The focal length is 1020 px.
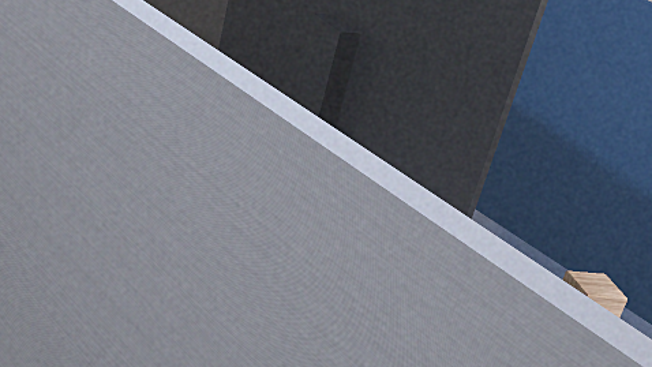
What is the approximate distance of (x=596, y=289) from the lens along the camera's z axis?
119.9cm

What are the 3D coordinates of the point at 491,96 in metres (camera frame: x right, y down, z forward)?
(0.147, -0.077, 0.907)

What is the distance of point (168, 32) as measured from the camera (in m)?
0.537

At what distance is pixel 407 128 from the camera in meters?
1.006

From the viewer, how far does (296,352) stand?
47.8cm

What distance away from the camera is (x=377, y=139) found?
1046 millimetres

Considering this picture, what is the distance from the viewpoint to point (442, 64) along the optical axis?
3.148 ft

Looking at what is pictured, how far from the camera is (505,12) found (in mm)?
890

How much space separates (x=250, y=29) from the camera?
4.088ft

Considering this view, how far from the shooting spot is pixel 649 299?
1611 millimetres
